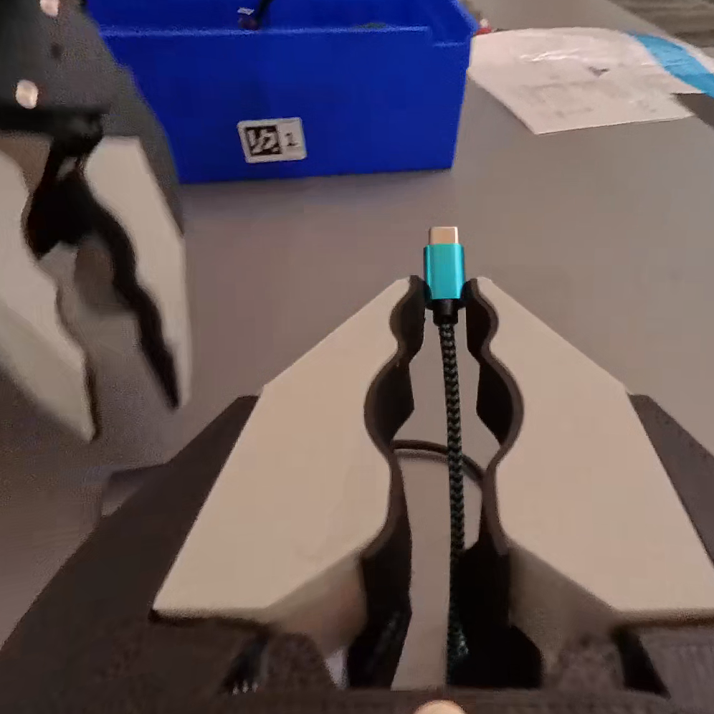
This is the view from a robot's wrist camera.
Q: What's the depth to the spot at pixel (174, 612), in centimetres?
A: About 7 cm from the camera.
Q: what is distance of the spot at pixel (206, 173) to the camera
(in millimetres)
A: It's about 424 mm away.
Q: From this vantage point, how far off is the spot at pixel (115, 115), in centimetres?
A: The depth is 23 cm.
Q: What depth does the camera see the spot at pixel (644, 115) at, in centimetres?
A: Looks like 50 cm.
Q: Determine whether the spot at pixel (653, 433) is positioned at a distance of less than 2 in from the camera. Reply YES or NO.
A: NO
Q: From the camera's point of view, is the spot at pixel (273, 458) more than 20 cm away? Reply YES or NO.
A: NO
